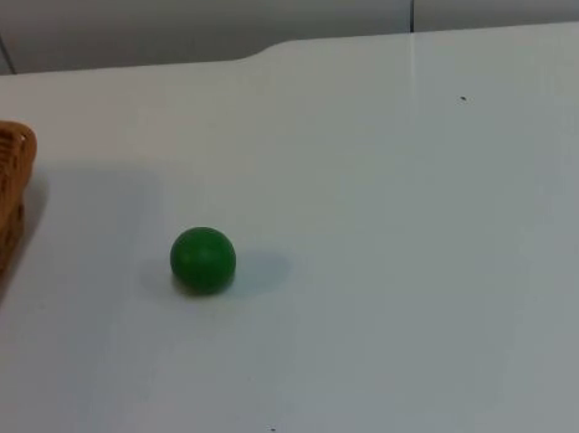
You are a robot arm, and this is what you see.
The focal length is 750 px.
3.2 inches of clearance, enough for the green ball? (Y/N)
Y.
Straight-line distance, the green ball @ (203, 253) to the basket @ (6, 144)? No need to be exact.
Roughly 7 inches.
